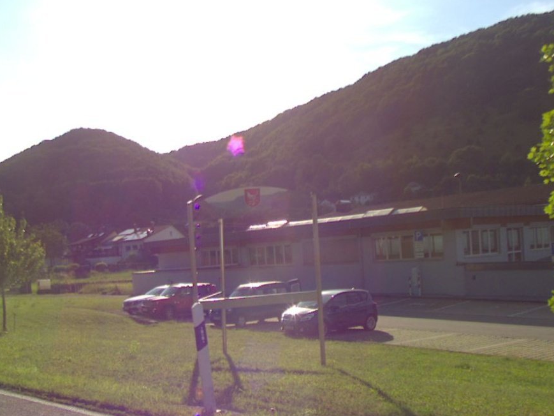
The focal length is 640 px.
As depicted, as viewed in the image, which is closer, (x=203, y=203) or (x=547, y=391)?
(x=547, y=391)

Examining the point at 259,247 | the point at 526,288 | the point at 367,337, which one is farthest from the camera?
the point at 259,247

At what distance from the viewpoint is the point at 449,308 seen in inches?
1310

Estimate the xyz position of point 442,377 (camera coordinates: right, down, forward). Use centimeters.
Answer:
(314, 318, 1252)

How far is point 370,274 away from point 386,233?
281 cm

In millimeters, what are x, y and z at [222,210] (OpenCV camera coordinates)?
(-1132, 67, 12975)

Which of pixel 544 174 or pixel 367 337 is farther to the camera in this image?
pixel 367 337

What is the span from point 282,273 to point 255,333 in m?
22.0

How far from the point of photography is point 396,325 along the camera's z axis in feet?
90.5

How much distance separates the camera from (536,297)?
1346 inches

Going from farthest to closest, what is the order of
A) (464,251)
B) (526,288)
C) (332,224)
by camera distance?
(332,224) → (464,251) → (526,288)

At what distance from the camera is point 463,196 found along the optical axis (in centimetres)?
6513

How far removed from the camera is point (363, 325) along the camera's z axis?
24775 millimetres

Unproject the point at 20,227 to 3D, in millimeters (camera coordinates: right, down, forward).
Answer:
(-9003, 644, 21395)

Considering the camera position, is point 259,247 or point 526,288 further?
point 259,247

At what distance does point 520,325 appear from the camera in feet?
86.5

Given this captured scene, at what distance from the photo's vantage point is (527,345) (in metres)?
20.6

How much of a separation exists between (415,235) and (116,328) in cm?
1910

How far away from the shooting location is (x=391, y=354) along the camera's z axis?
58.4ft

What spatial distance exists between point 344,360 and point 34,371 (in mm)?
7765

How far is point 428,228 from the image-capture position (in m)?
38.1

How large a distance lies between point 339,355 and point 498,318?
14.7 meters

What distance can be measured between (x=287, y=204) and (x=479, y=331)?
14165 mm
